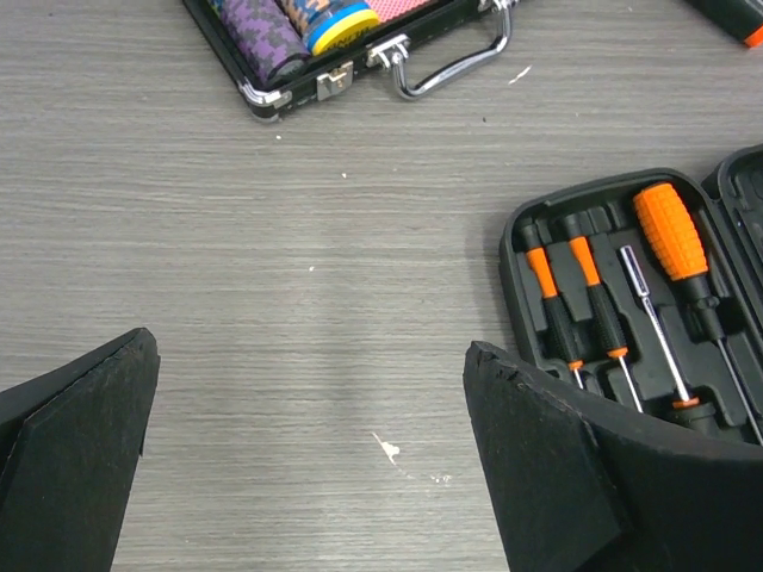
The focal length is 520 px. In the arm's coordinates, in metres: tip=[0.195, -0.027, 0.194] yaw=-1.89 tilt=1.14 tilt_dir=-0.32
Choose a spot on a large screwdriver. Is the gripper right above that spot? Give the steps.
Large screwdriver: at (669, 231)
Spot straight below the gripper: (310, 393)
Gap right in the picture ~ 0.229 m
Gap up in the picture ~ 0.099 m
Picture right, in the arm's axes = (cos(yaw), sin(yaw)) = (cos(-1.89), sin(-1.89)) = (-0.314, -0.949)
Picture up, in the arm's axes = (-sin(yaw), cos(yaw)) = (0.949, -0.314)
Move = gap right * picture right + gap up * picture up = 0.229 * (-0.314, -0.949) + 0.099 * (0.949, -0.314) = (0.022, -0.248) m
Target = tip + move = (0.195, -0.027) + (0.022, -0.248) = (0.217, -0.275) m
Length of the move = sqrt(0.022**2 + (-0.248)**2) = 0.249 m
Lined up (within 0.02 m)? 0.249 >= 0.02, so no
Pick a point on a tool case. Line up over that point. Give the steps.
Tool case: at (382, 50)
Spot straight below the gripper: (310, 393)
Gap right in the picture ~ 0.047 m
Gap up in the picture ~ 0.226 m
Picture right, in the arm's axes = (cos(yaw), sin(yaw)) = (cos(-1.89), sin(-1.89)) = (-0.314, -0.949)
Picture up, in the arm's axes = (-sin(yaw), cos(yaw)) = (0.949, -0.314)
Move = gap right * picture right + gap up * picture up = 0.047 * (-0.314, -0.949) + 0.226 * (0.949, -0.314) = (0.200, -0.116) m
Target = tip + move = (0.195, -0.027) + (0.200, -0.116) = (0.395, -0.143) m
Length of the move = sqrt(0.200**2 + (-0.116)**2) = 0.231 m
Lined up to begin with (within 0.02 m)? 0.231 >= 0.02, so no
